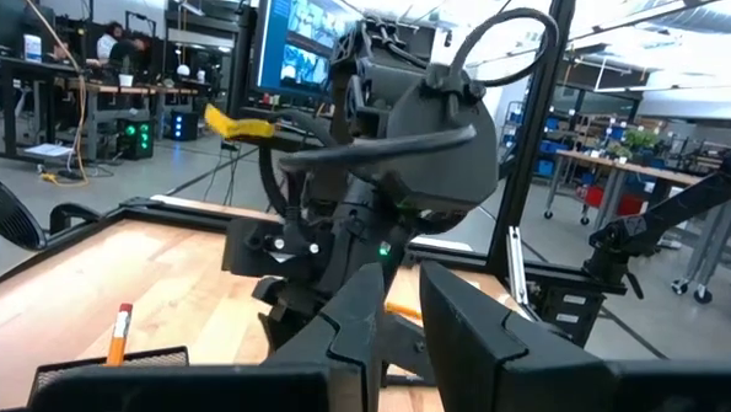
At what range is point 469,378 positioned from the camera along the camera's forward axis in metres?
0.069

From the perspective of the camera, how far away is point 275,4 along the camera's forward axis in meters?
1.251

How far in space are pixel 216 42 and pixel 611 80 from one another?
5.130m

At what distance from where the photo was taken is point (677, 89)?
482.6cm

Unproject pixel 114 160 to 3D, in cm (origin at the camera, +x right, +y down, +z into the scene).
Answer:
(-273.8, -49.6, 427.5)

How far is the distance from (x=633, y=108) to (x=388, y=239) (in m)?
6.075

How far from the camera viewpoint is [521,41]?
458.9cm

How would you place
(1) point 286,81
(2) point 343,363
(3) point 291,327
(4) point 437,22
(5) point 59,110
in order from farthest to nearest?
(4) point 437,22 > (5) point 59,110 > (1) point 286,81 > (3) point 291,327 > (2) point 343,363

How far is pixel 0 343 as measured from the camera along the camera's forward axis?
1.242ft

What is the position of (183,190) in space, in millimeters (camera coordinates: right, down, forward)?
(-1662, -145, 3599)

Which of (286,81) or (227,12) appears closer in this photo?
(286,81)

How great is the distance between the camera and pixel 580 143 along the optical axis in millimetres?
5088

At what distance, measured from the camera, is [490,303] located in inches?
3.06

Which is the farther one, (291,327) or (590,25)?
(590,25)

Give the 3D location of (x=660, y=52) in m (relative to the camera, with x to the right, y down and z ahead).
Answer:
(3.606, -1.879, 4.860)

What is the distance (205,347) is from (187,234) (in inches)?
13.74

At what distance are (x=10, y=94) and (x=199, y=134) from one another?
2.263m

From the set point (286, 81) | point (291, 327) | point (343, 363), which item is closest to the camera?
point (343, 363)

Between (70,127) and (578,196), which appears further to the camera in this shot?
(578,196)

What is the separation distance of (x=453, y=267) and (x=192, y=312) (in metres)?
0.500

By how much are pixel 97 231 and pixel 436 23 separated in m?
5.134

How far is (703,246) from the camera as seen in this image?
3.431 m

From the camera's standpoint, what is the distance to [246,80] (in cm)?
139.5
